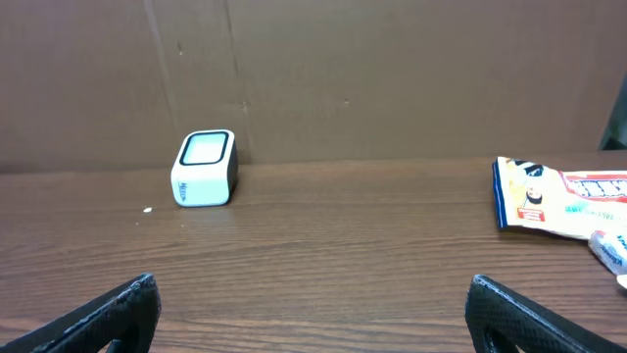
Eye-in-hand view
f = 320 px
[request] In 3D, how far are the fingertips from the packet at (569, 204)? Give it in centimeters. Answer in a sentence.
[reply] Measured from the fingertips, the packet at (569, 204) is 41.7 centimeters away.
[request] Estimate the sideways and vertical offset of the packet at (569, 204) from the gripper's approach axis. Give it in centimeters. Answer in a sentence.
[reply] The in-plane displacement from the gripper axis to the packet at (569, 204) amounts to 30.7 centimeters right and 11.6 centimeters down.
